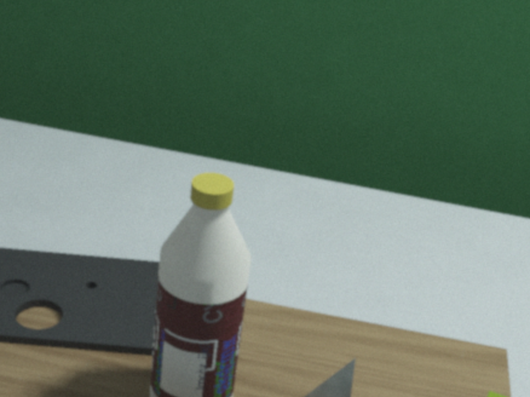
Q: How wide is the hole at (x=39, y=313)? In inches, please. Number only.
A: 1.6
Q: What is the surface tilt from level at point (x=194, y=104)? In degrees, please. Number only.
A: 90
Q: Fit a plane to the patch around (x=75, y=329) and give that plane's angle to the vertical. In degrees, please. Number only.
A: 90
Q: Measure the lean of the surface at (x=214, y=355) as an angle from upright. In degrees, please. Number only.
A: 0
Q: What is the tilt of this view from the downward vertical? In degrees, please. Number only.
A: 59
